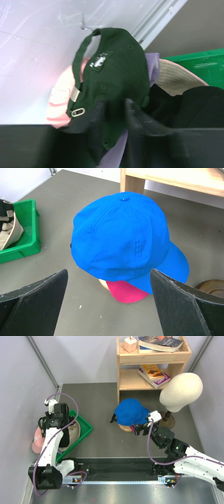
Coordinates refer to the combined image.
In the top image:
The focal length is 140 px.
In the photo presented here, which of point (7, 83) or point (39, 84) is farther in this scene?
point (39, 84)

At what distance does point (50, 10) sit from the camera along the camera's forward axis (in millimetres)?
217

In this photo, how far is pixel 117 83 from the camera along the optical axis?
155mm

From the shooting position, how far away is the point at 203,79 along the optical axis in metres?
0.28

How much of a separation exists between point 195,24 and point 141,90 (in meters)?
0.25

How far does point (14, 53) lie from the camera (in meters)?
0.23

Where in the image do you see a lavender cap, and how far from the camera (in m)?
(152, 66), 0.209 m

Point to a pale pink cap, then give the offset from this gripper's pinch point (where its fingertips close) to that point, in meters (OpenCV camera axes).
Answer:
(65, 94), offset (-0.086, -0.001, 0.087)

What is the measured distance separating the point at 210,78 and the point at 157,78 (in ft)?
0.39

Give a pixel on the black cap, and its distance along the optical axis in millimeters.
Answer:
(115, 70), 159 millimeters

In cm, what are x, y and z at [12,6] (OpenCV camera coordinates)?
(-13.6, -10.4, 18.1)

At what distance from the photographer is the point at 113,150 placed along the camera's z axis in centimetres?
16.7

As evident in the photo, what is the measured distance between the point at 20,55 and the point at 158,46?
29.0 centimetres

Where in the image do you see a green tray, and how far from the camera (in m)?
(206, 66), 0.272 m

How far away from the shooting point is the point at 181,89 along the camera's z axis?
0.24 meters

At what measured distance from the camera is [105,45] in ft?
0.62

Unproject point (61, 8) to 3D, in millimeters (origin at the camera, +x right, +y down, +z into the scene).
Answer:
(-87, -126, 227)

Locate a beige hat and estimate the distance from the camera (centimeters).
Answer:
(175, 78), 23.9 centimeters

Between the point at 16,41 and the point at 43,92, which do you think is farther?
the point at 43,92

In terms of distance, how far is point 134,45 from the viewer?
18.2cm

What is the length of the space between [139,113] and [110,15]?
279 millimetres
